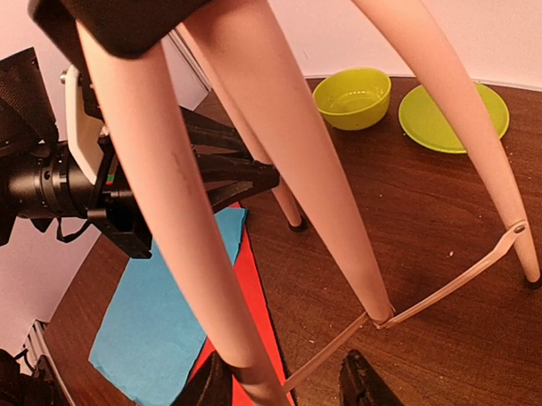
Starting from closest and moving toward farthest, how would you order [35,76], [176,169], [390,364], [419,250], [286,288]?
[176,169] → [35,76] → [390,364] → [419,250] → [286,288]

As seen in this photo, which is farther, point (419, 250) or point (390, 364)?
point (419, 250)

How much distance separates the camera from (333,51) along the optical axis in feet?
1.63

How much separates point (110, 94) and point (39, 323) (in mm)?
717

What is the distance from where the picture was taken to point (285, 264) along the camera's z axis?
1.096ft

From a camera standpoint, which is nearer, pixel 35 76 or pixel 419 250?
pixel 35 76

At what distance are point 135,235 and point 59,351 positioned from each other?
0.47m

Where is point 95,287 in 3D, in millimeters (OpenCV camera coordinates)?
(-313, 149, 463)

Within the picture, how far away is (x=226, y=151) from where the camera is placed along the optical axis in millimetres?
193

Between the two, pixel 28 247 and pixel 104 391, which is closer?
pixel 104 391

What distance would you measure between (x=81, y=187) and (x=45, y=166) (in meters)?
0.04

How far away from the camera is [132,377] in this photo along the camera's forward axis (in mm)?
318

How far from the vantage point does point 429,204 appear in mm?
296

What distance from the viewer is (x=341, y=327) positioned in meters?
0.26

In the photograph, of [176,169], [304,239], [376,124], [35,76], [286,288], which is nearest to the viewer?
[176,169]

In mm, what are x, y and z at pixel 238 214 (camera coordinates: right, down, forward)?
(-44, 15, 405)

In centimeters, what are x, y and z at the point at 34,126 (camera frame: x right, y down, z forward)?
(-15.1, -4.8, 14.8)

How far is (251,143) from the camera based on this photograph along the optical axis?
0.18m

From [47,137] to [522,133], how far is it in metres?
0.48

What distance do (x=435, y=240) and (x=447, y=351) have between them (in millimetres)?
111

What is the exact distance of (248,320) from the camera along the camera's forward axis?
0.07 m

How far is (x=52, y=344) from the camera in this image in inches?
17.04

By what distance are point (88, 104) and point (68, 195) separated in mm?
79
